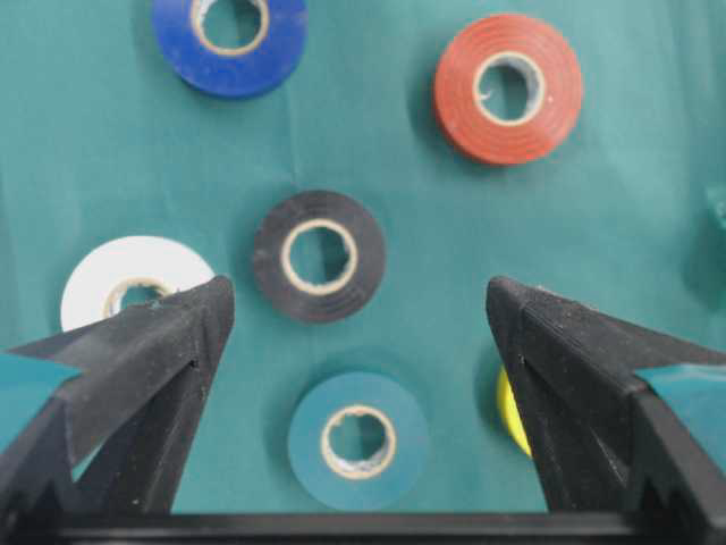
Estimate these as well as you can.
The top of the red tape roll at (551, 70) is 1.9 cm above the work surface.
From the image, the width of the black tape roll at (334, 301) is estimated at 6.7 cm.
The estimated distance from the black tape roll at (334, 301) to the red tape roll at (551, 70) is 16.2 cm.
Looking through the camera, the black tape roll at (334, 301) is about 36.7 cm away.
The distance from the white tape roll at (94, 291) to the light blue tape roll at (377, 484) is 17.3 cm.
